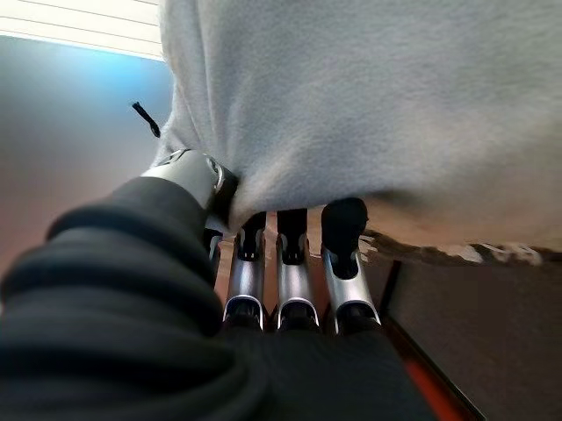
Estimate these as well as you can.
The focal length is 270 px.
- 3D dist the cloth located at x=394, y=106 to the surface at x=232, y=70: 63 mm
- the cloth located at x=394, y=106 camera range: 94 mm
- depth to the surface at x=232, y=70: 112 mm
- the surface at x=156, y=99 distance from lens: 691 mm
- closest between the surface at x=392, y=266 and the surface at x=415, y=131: the surface at x=415, y=131
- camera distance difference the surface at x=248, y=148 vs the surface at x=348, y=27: 20 mm
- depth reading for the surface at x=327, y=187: 100 mm
